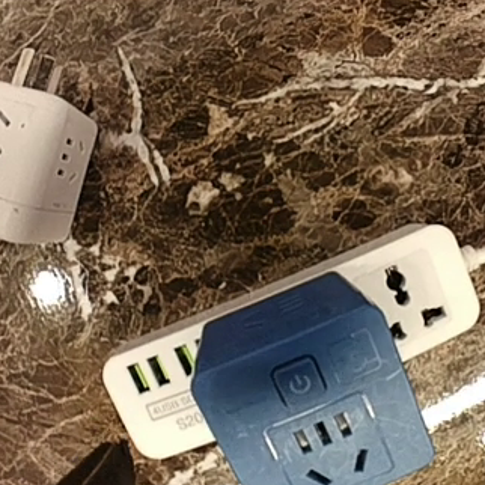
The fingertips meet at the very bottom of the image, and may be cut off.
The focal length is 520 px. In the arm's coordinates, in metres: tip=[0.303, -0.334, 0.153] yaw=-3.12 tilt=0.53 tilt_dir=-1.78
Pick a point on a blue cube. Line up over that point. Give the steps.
Blue cube: pixel (308, 416)
Spot straight below the gripper: (297, 408)
Gap right in the picture ≈ 0.003 m
Gap up in the picture ≈ -0.004 m
Picture right, in the arm's axes = (cos(yaw), sin(yaw)) = (cos(-3.12), sin(-3.12)) = (-1.000, -0.022)
Picture up, in the arm's axes = (-sin(yaw), cos(yaw)) = (0.022, -1.000)
Move = gap right · picture right + gap up · picture up = 0.003 · (-1.000, -0.022) + (-0.004) · (0.022, -1.000) = (-0.003, 0.004) m
New position = tip + move = (0.303, -0.334) + (-0.003, 0.004) = (0.300, -0.330) m
Distance to move = √((-0.003)² + 0.004²) = 0.005 m
Lined up to begin with (within 0.02 m)? 0.005 < 0.02, so yes
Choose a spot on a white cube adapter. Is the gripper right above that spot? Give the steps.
White cube adapter: pixel (0, 157)
Spot straight below the gripper: (297, 408)
Gap right in the picture ≈ -0.106 m
Gap up in the picture ≈ 0.078 m
Picture right, in the arm's axes = (cos(yaw), sin(yaw)) = (cos(-3.12), sin(-3.12)) = (-1.000, -0.022)
Picture up, in the arm's axes = (-sin(yaw), cos(yaw)) = (0.022, -1.000)
Move = gap right · picture right + gap up · picture up = -0.106 · (-1.000, -0.022) + 0.078 · (0.022, -1.000) = (0.108, -0.076) m
New position = tip + move = (0.303, -0.334) + (0.108, -0.076) = (0.411, -0.410) m
Distance to move = √(0.108² + (-0.076)²) = 0.132 m
Lined up (within 0.02 m)? 0.132 ≥ 0.02, so no
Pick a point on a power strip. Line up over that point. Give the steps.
Power strip: pixel (448, 265)
Spot straight below the gripper: (297, 408)
Gap right in the picture ≈ 0.070 m
Gap up in the picture ≈ 0.036 m
Picture right, in the arm's axes = (cos(yaw), sin(yaw)) = (cos(-3.12), sin(-3.12)) = (-1.000, -0.022)
Picture up, in the arm's axes = (-sin(yaw), cos(yaw)) = (0.022, -1.000)
Move = gap right · picture right + gap up · picture up = 0.070 · (-1.000, -0.022) + 0.036 · (0.022, -1.000) = (-0.069, -0.038) m
New position = tip + move = (0.303, -0.334) + (-0.069, -0.038) = (0.234, -0.372) m
Distance to move = √((-0.069)² + (-0.038)²) = 0.079 m
Lined up to begin with (within 0.02 m)? 0.079 ≥ 0.02, so no
